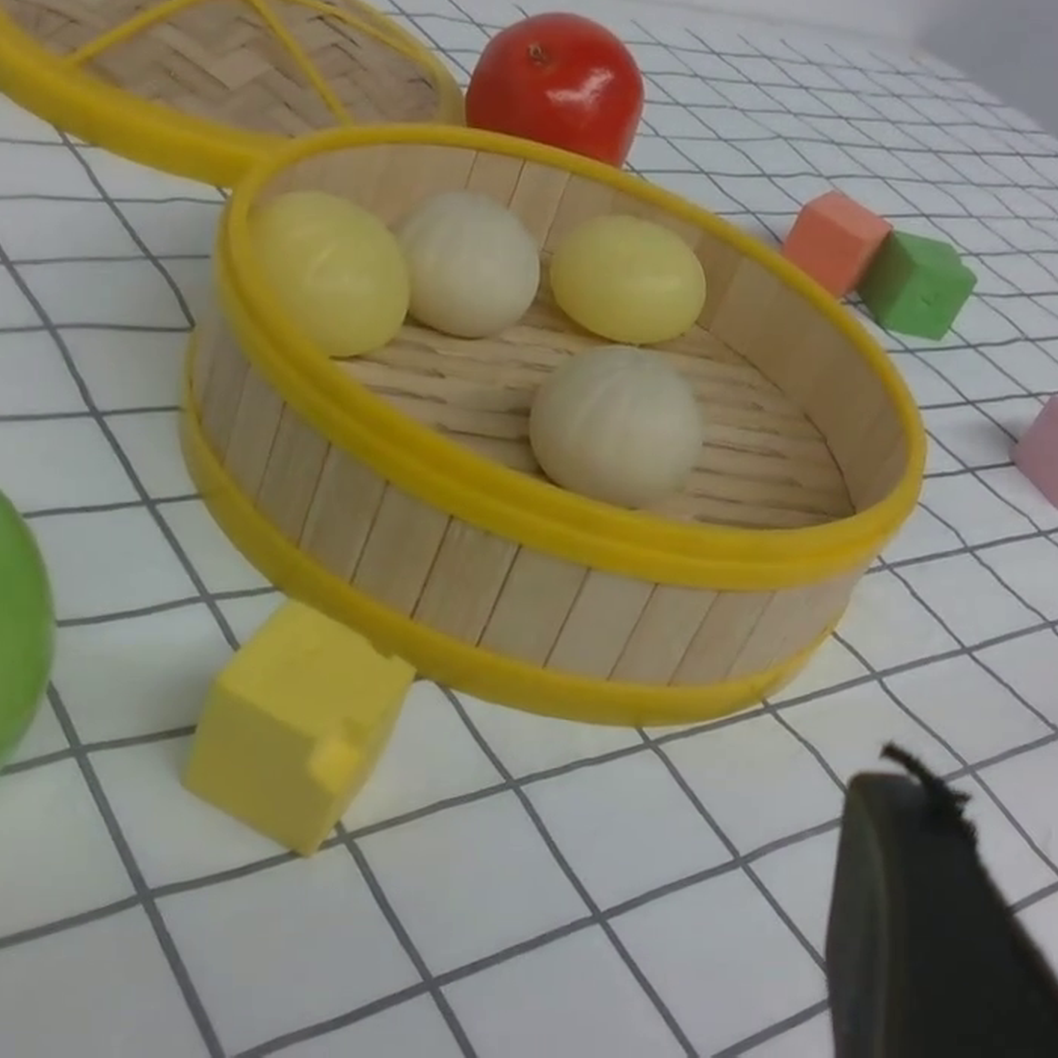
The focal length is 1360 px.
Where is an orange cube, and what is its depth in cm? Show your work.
Location: (836, 237)
Edge pixels: (797, 218), (869, 263)
Span in the image = sqrt((869 - 797)**2 + (263 - 218)**2) = 85 px
Physical span ~ 3.8 cm
Distance = focal length * physical span / span in the image = 1360 * 3.8 / 85 = 60.8 cm
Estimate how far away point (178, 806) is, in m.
0.298
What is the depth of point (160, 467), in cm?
38.3
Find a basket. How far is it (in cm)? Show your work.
Location: (589, 610)
Edge pixels: (217, 269), (853, 587)
Span in the image = sqrt((853 - 217)**2 + (587 - 269)**2) = 711 px
Physical span ~ 18.9 cm
Distance = focal length * physical span / span in the image = 1360 * 18.9 / 711 = 36.2 cm
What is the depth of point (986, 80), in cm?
121.6
